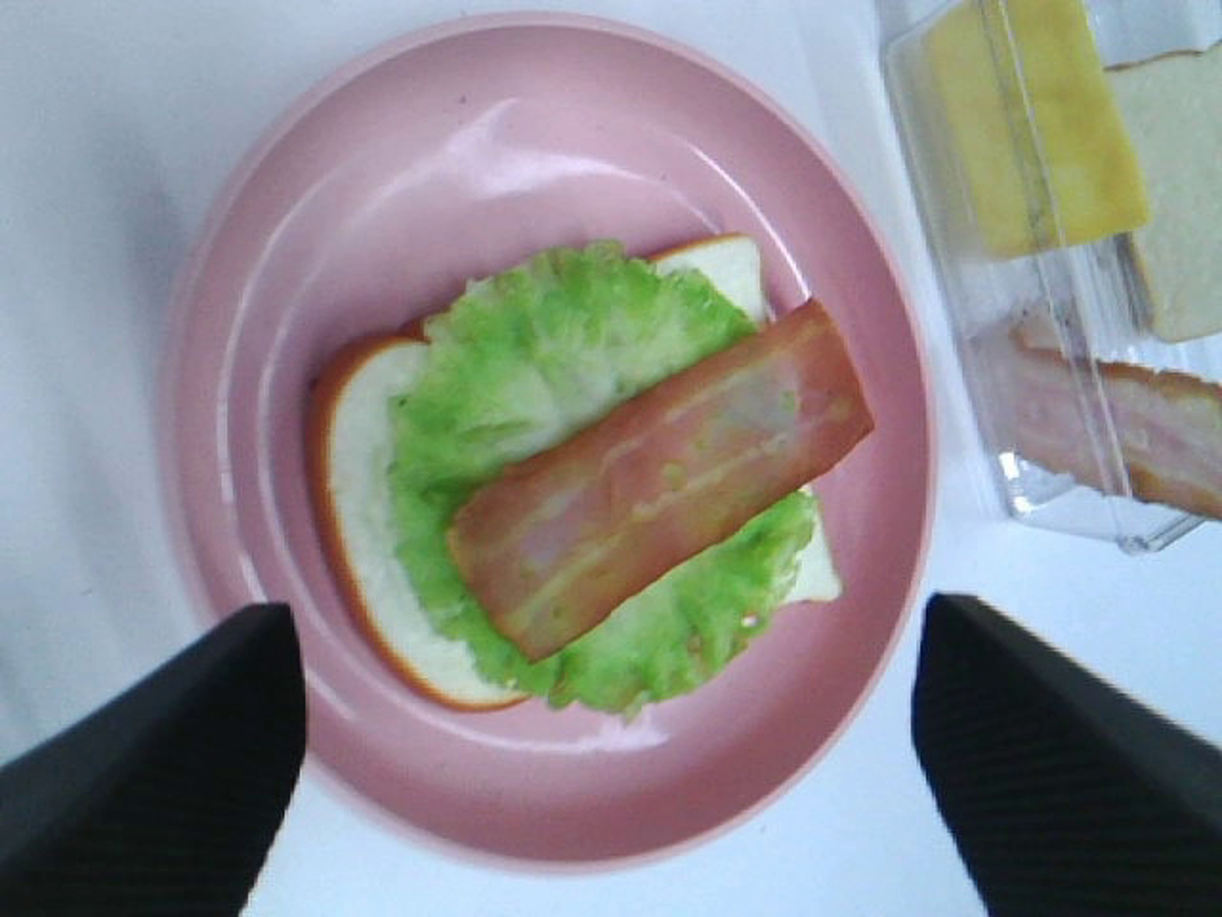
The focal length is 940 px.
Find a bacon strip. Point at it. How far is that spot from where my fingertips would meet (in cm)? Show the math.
Where the fingertips would meet: pixel (607, 664), depth ≈ 12.1 cm
Bacon strip: pixel (587, 520), depth ≈ 22.7 cm
Forward = object depth − fingertip depth = 22.7 − 12.1 = 10.6 cm
Right of the fingertips ≈ -0.5 cm
Down from the fingertips ≈ -0.7 cm
Total distance = √(forward² + right² + down²) = √(10.6² + (-0.5)² + (-0.7)²) = 10.6 cm
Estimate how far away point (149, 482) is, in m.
0.21
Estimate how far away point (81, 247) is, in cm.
20.6
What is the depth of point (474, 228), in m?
0.24
